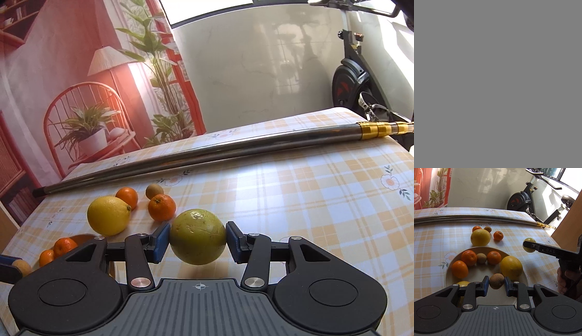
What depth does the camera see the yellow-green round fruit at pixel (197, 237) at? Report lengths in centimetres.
12.0 cm.

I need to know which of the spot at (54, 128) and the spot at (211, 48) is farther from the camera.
The spot at (211, 48).

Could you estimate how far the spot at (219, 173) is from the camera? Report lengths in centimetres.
29.3 cm.

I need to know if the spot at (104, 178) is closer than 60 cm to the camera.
Yes.

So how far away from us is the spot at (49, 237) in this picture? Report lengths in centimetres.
29.9 cm.

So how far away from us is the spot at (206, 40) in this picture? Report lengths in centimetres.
105.0 cm.

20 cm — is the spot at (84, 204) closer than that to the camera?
No.

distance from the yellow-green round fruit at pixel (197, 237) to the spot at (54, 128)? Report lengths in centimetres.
83.1 cm.

